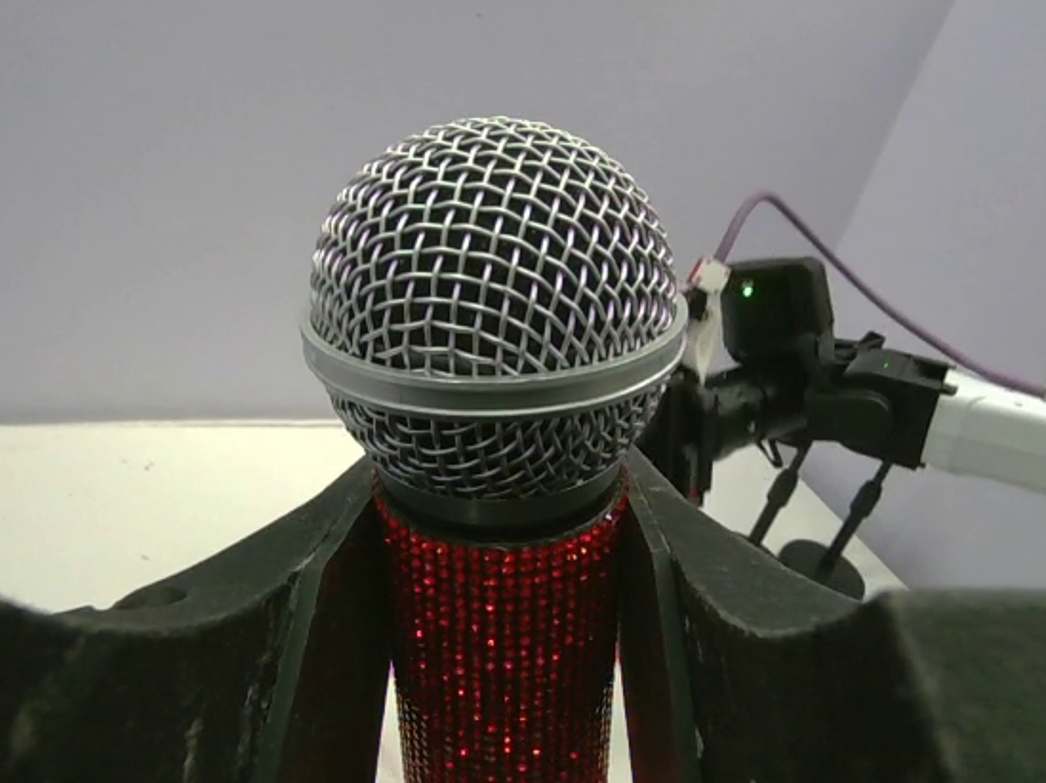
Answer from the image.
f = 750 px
Check whether the silver-grey microphone located at (x=492, y=326) measures more than 100 mm from side to side.
[A] Yes
[B] No
Answer:
B
Give me the range from the camera to the silver-grey microphone located at (x=492, y=326).
[A] 82 mm
[B] 121 mm
Answer:
A
